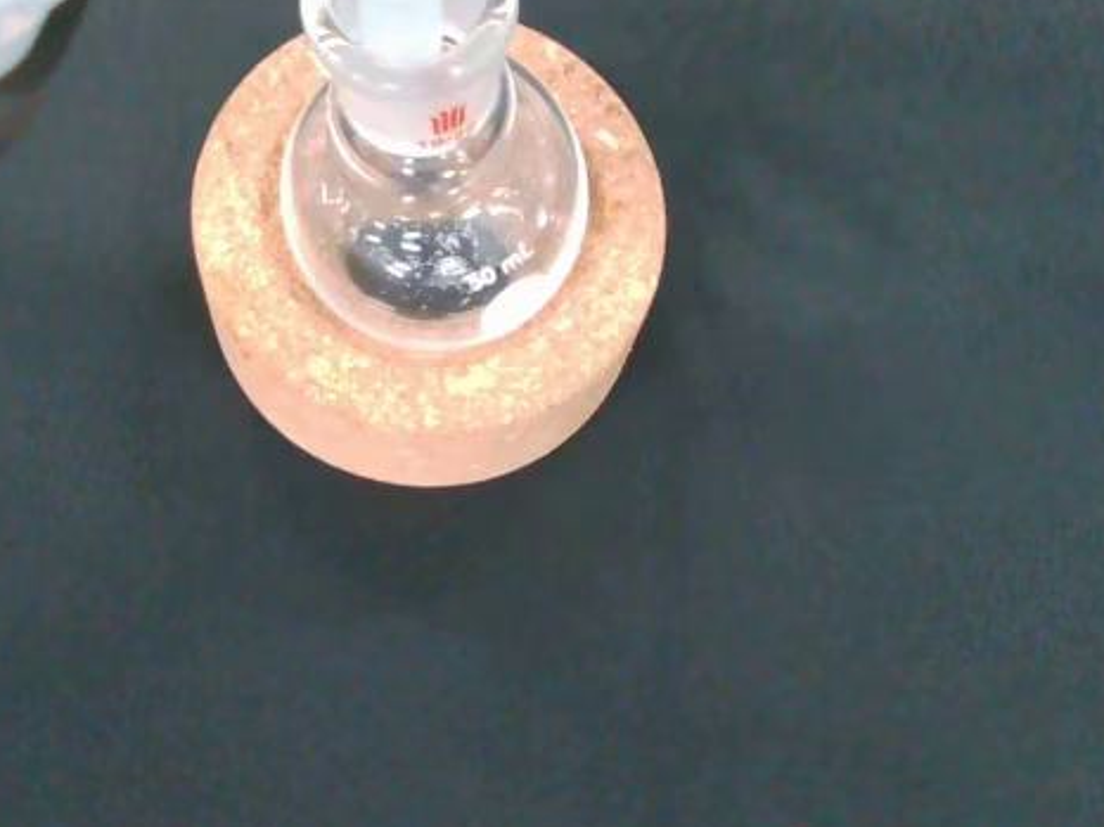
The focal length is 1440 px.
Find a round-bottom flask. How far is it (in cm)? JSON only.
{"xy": [432, 167], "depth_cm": 21.3}
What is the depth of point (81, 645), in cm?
24.3
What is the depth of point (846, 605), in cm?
25.4
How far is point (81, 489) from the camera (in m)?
0.250
